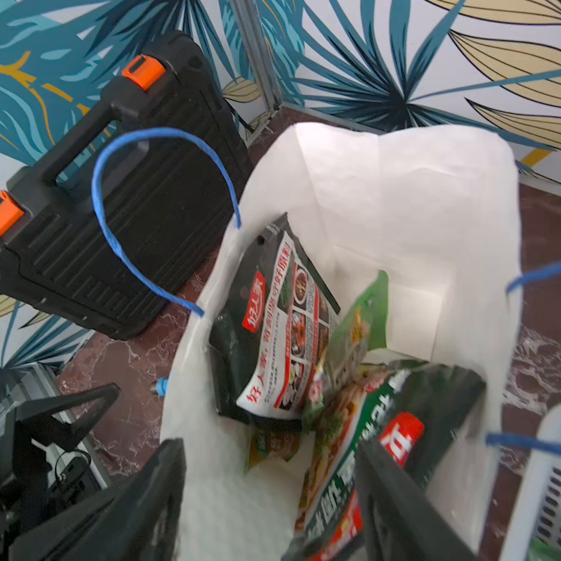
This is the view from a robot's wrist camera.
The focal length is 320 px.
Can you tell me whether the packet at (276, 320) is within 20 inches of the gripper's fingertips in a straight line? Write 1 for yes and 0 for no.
1
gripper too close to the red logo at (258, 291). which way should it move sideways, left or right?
right
